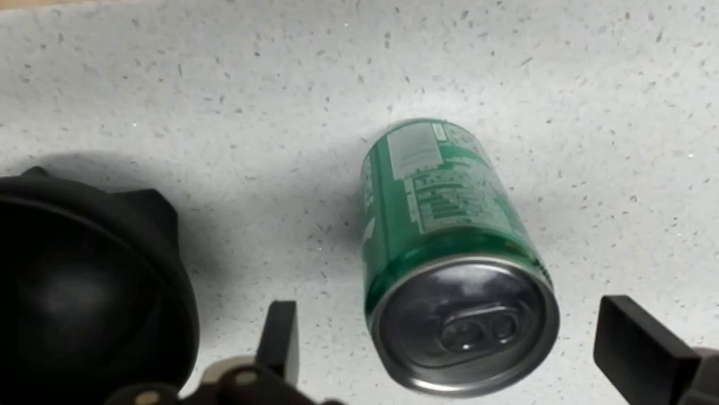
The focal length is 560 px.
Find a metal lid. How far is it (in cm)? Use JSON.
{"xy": [465, 322], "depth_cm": 15.8}
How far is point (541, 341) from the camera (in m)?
0.162
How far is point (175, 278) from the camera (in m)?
0.213
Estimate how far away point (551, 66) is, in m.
0.220
